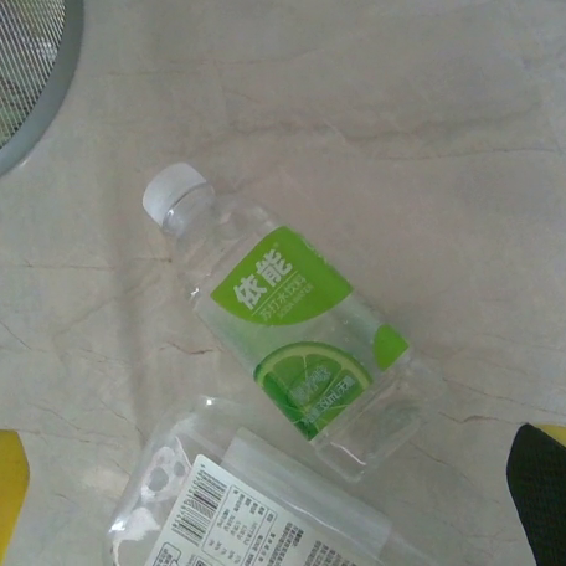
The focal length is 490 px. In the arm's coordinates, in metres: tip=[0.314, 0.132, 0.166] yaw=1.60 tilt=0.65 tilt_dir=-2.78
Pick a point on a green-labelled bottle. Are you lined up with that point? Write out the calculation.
Green-labelled bottle: at (298, 343)
Going straight down, the gripper lands at: (330, 396)
Gap right in the image ~ -0.012 m
Gap up in the image ~ 0.020 m
Image right, in the arm's axes = (cos(yaw), sin(yaw)) = (cos(1.60), sin(1.60)) = (-0.029, 1.000)
Image up, in the arm's axes = (-sin(yaw), cos(yaw)) = (-1.000, -0.029)
Move = gap right * image right + gap up * image up = -0.012 * (-0.029, 1.000) + 0.020 * (-1.000, -0.029) = (-0.020, -0.013) m
New position = tip + move = (0.314, 0.132) + (-0.020, -0.013) = (0.294, 0.119) m
Length of the move = sqrt((-0.020)**2 + (-0.013)**2) = 0.024 m
Lined up (within 0.02 m)? 0.024 >= 0.02, so no
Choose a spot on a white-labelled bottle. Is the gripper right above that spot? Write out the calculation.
White-labelled bottle: at (241, 523)
Going straight down, the gripper lands at: (330, 396)
Gap right in the image ~ -0.039 m
Gap up in the image ~ -0.052 m
Image right, in the arm's axes = (cos(yaw), sin(yaw)) = (cos(1.60), sin(1.60)) = (-0.029, 1.000)
Image up, in the arm's axes = (-sin(yaw), cos(yaw)) = (-1.000, -0.029)
Move = gap right * image right + gap up * image up = -0.039 * (-0.029, 1.000) + (-0.052) * (-1.000, -0.029) = (0.053, -0.037) m
New position = tip + move = (0.314, 0.132) + (0.053, -0.037) = (0.367, 0.095) m
Length of the move = sqrt(0.053**2 + (-0.037)**2) = 0.065 m
Lined up (within 0.02 m)? 0.065 >= 0.02, so no
